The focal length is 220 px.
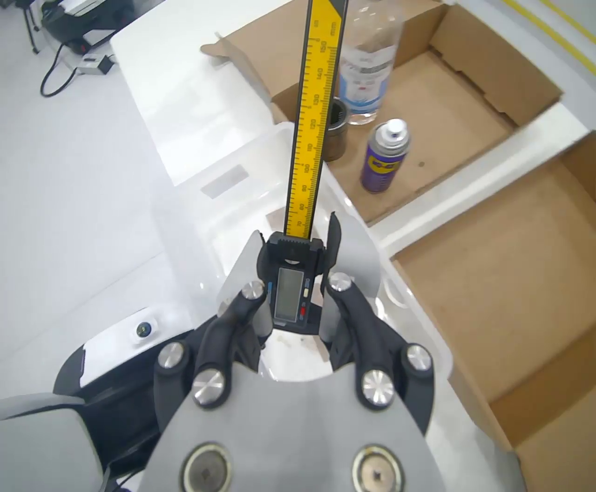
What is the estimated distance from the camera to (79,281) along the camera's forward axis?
115.3cm

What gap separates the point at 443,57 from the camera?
33.9cm

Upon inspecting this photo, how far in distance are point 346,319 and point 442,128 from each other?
368 mm

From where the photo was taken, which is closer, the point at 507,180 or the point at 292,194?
the point at 292,194

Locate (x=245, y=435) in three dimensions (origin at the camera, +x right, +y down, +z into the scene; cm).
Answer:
(-1.2, 4.6, 4.9)

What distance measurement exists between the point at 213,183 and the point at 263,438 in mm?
263

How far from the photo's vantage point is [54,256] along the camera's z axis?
1221mm

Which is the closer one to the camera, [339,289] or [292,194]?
[339,289]

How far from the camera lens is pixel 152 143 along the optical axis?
4.313 ft

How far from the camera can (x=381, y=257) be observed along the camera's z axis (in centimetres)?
20.6

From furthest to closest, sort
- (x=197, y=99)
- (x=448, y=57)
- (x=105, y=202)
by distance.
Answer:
(x=105, y=202) → (x=197, y=99) → (x=448, y=57)

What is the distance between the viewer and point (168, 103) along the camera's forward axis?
16.25 inches

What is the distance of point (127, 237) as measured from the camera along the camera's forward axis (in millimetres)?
1178

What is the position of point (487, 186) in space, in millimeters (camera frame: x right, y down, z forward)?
(263, -72, 298)

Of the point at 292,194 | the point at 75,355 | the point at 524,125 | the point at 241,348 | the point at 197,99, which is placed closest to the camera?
the point at 241,348

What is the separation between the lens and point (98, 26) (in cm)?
154.0

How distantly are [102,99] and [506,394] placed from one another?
2365mm

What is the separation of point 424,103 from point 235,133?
0.31 meters

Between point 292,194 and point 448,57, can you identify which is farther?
point 448,57

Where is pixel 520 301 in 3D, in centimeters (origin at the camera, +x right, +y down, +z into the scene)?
(27.7, 7.9, 26.0)

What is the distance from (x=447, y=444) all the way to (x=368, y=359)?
31.4cm

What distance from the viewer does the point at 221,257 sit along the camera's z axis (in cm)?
32.9

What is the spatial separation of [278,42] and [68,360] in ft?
3.83
